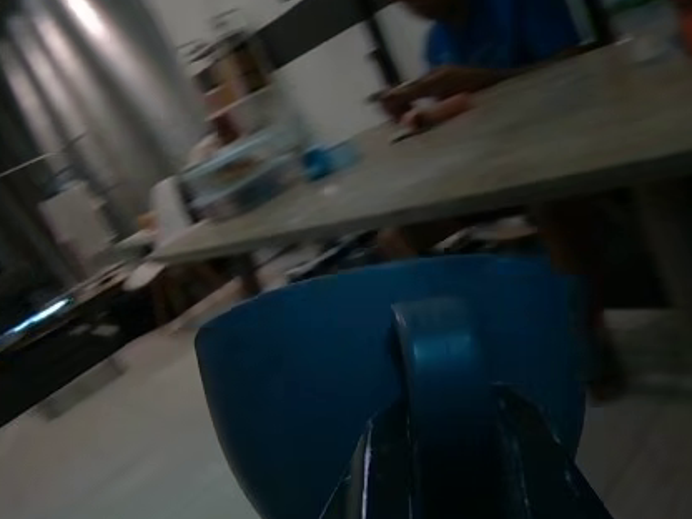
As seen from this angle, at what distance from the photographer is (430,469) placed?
0.09 m

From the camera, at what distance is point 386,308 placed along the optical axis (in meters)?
0.12

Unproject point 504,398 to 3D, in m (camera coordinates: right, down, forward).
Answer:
(0.022, 0.020, 0.092)

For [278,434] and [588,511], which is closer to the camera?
[588,511]

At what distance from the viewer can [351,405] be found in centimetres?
11.6

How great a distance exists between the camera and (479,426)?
3.40 inches

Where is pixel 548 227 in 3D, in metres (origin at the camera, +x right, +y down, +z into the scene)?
(0.398, -0.064, 1.297)

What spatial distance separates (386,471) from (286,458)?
0.05 metres

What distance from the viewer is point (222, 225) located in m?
1.20

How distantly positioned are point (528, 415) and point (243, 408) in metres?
0.06

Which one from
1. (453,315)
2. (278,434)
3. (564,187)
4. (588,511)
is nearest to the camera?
(588,511)

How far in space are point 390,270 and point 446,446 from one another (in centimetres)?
4.2

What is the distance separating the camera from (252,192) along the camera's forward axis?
1234mm

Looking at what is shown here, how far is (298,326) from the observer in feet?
0.40

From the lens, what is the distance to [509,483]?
0.257 ft

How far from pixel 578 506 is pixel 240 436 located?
7.3 centimetres
